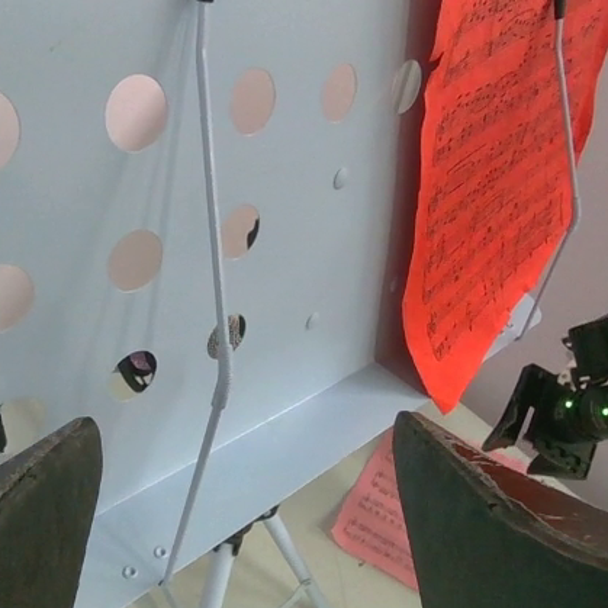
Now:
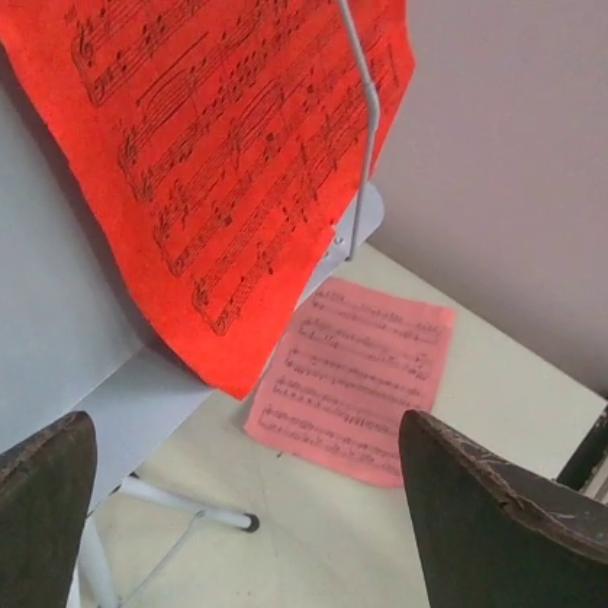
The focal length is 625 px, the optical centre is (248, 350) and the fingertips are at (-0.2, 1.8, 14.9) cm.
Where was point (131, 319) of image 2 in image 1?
[378, 337]
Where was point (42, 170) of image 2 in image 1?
[389, 200]
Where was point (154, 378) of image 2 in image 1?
[378, 382]
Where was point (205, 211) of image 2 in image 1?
[448, 264]
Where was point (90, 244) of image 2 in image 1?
[385, 262]
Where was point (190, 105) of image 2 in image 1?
[465, 186]
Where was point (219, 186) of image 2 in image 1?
[459, 250]
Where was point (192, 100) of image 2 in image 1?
[466, 184]
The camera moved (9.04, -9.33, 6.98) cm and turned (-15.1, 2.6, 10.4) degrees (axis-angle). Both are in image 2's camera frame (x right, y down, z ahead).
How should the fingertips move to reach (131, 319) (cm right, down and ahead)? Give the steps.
Match in image 1: (378, 337)
Lens distortion: small
Corrected for the turn = (378, 337) rotated by (15.1, -2.6, -10.4) degrees = (334, 147)
Parallax in x = 334 - 131 = 203 px
Pixels from centre = 334 - 248 = 86 px
Depth = (focal length * move right - pixels from centre * move ahead) / parallax = (625 * 9.04 - 86 * 6.98) / 203 = (5650 - 600.28) / 203 = 5049.72 / 203 = 24.9 cm
Right of the camera = (x - centre x) * depth / focal length = (131 - 248) * 24.9 / 625 = -4.7 cm
Down from the camera = (y - centre y) * depth / focal length = (319 - 350) * 24.9 / 625 = -1.2 cm
From the fingertips = (right, down, depth) - fingertips = (-4.7, -1.2, 24.9) - (-0.2, 1.8, 14.9) = (-4.5, -3.0, 10.0) cm
Between the fingers? no
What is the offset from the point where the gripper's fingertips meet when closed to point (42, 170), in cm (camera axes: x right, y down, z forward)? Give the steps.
Match in image 1: (389, 200)
Lens distortion: small
Corrected for the turn = (389, 200) rotated by (15.1, -2.6, -10.4) degrees = (325, -12)
Parallax in x = 325 - 42 = 283 px
Pixels from centre = 325 - 248 = 77 px
Depth = (focal length * move right - pixels from centre * move ahead) / parallax = (625 * 9.04 - 77 * 6.98) / 283 = (5650 - 537.46) / 283 = 5112.54 / 283 = 18.1 cm
Right of the camera = (x - centre x) * depth / focal length = (42 - 248) * 18.1 / 625 = -6.0 cm
Down from the camera = (y - centre y) * depth / focal length = (170 - 350) * 18.1 / 625 = -5.2 cm
From the fingertips = (right, down, depth) - fingertips = (-6.0, -5.2, 18.1) - (-0.2, 1.8, 14.9) = (-5.8, -7.0, 3.2) cm
Between the fingers? no
